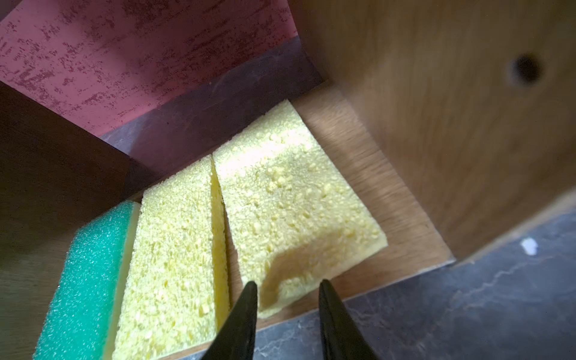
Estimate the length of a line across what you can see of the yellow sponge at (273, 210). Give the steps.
Physical size ≈ 7.6 cm
Edge pixels: (231, 236), (338, 171)
Size in the image = √((338 − 231)² + (236 − 171)²) = 125 px
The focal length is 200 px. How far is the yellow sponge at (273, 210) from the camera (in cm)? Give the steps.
Depth = focal length × physical size / size in the image = 200 × 7.6 / 125 = 12.2 cm
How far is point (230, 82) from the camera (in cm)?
30.0
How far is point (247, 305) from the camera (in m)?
0.076
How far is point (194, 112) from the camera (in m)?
0.303
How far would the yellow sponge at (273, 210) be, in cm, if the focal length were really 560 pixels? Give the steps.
Depth = focal length × physical size / size in the image = 560 × 7.6 / 125 = 34.0 cm
